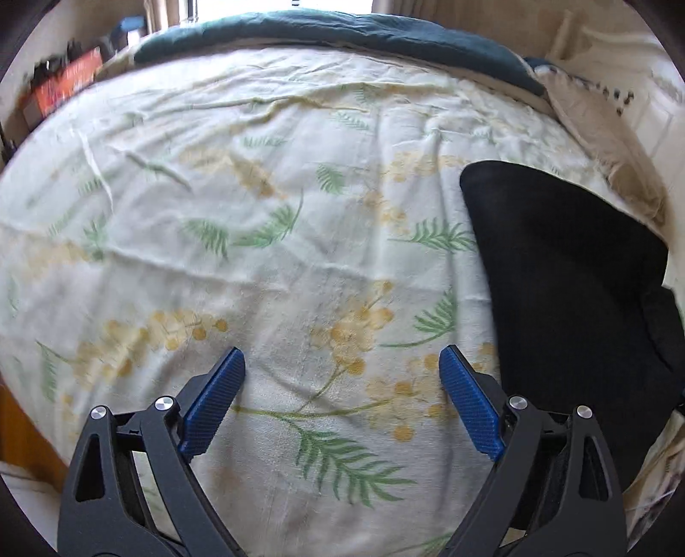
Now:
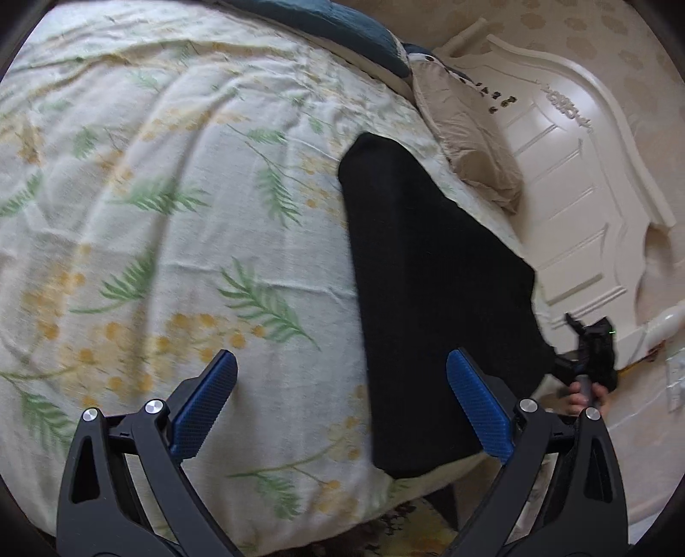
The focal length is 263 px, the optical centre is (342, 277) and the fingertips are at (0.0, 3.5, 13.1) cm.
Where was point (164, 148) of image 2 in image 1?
[421, 190]
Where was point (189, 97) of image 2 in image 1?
[408, 140]
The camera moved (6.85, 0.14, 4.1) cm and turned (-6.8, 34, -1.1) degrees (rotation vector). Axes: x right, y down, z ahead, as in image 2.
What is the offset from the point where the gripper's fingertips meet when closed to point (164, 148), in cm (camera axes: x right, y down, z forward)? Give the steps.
Same point in image 1: (421, 190)
Lens distortion: too large to triangulate
Depth ~ 12.8 cm
Right of the camera ~ -11.6 cm
Down from the camera ~ -8.4 cm
Offset = (right, down, depth) - fingertips = (-11.6, -8.4, 12.8) - (0.0, 3.5, 13.1) = (-11.6, -11.9, -0.3) cm
Would the fingertips close on that exact spot? no
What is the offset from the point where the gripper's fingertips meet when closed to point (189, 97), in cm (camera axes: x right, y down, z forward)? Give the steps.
Same point in image 1: (408, 140)
Lens distortion: too large to triangulate
Depth ~ 15.9 cm
Right of the camera ~ -13.3 cm
Down from the camera ~ -15.6 cm
Offset = (right, down, depth) - fingertips = (-13.3, -15.6, 15.9) - (0.0, 3.5, 13.1) = (-13.3, -19.1, 2.8) cm
Would the fingertips close on that exact spot? no
